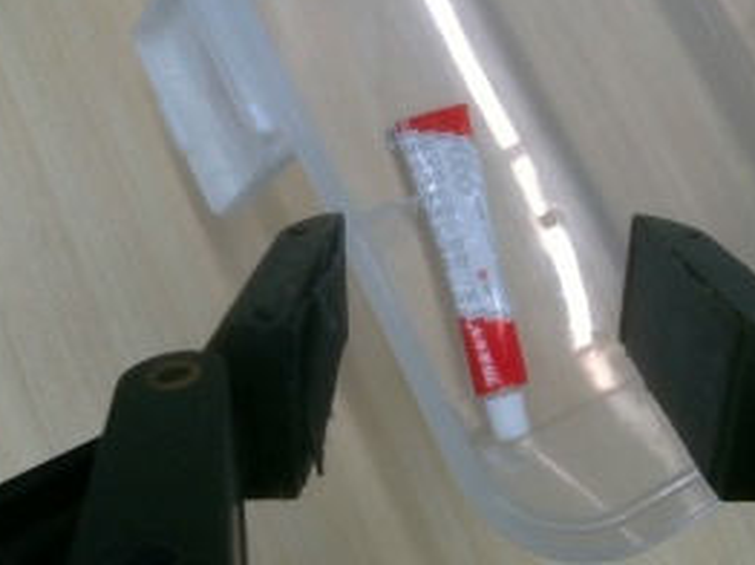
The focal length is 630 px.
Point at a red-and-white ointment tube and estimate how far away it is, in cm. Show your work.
Pixel: (436, 139)
Endpoints: (428, 114), (501, 440)
Apparent size = √((501 - 428)² + (440 - 114)²) = 334 px
Physical size ≈ 12.7 cm
Depth = focal length · physical size / apparent size = 630 · 12.7 / 334 = 24.0 cm
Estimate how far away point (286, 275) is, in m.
0.083
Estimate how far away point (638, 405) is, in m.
0.250
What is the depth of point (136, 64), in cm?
25.4
